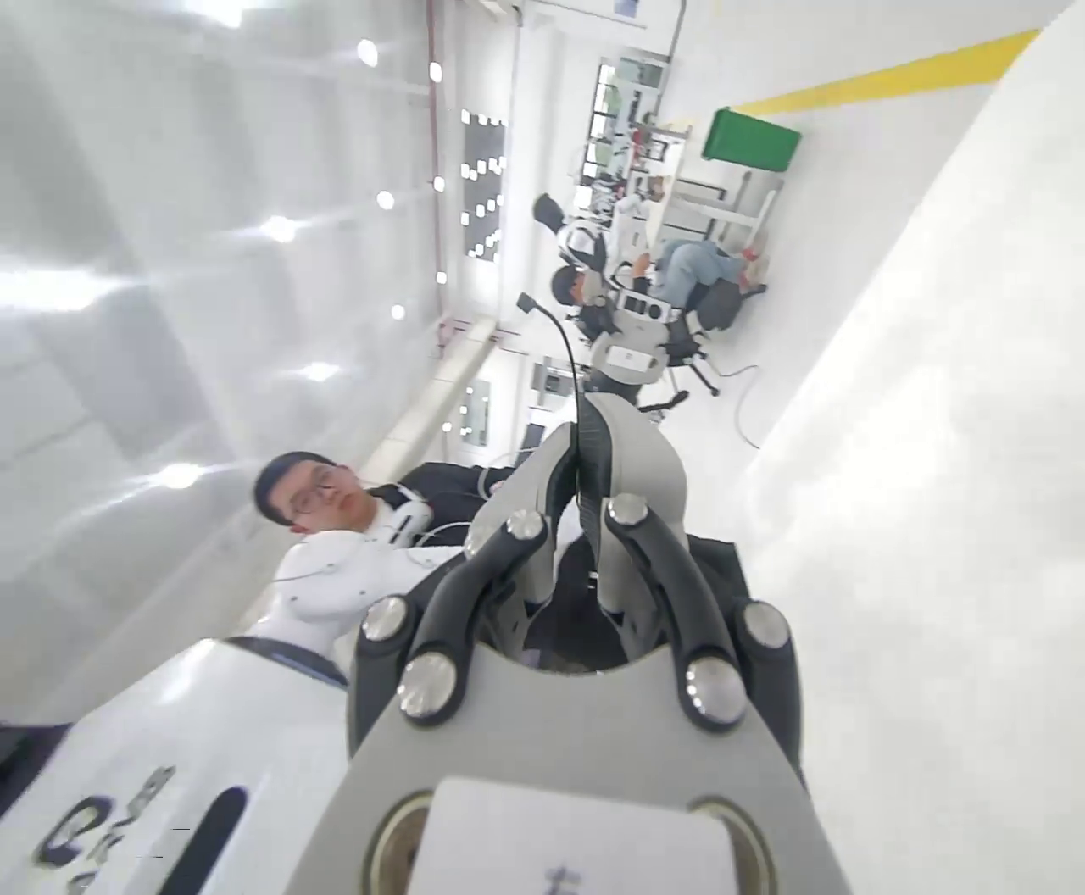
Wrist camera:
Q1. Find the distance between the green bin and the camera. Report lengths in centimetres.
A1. 206.6 cm

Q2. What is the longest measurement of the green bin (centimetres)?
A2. 48.7 cm

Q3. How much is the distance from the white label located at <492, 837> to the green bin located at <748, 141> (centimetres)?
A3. 273.1 cm

